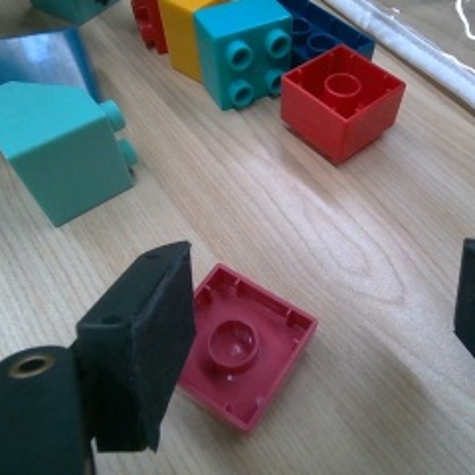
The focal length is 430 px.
In the frame, is the crimson block at [341, 94] to the right or to the left of the light blue brick at [242, 28]?
a. left
b. right
Answer: b.
Does the crimson block at [341, 94] come in narrower than 0.6 in?
a. Yes
b. No
Answer: b.
